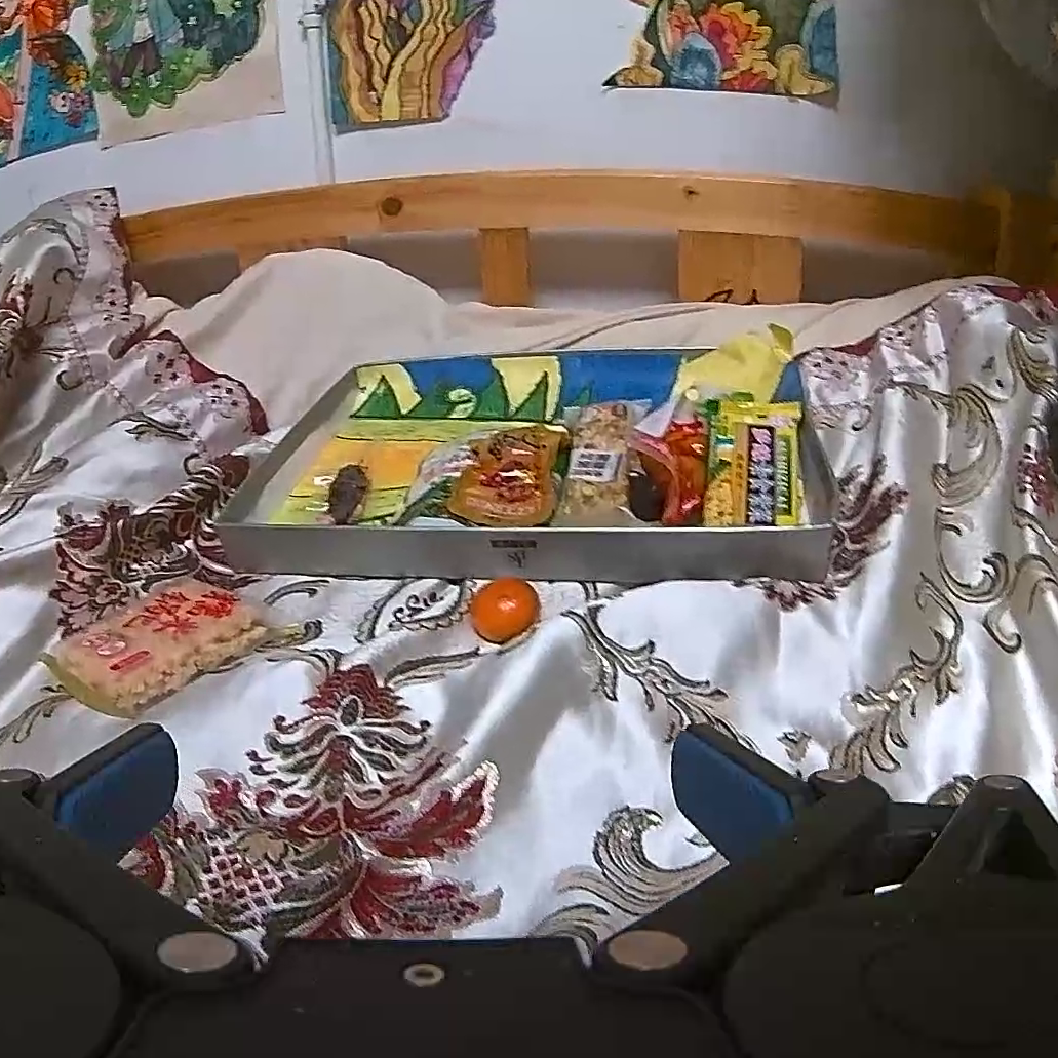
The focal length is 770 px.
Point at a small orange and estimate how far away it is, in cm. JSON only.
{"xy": [504, 609], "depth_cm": 36.9}
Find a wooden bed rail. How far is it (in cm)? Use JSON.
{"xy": [743, 229], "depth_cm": 61.5}
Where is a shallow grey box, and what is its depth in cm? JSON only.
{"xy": [264, 548], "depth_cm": 45.2}
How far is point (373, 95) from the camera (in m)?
0.706
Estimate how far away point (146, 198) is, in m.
0.823
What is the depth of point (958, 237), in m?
0.550
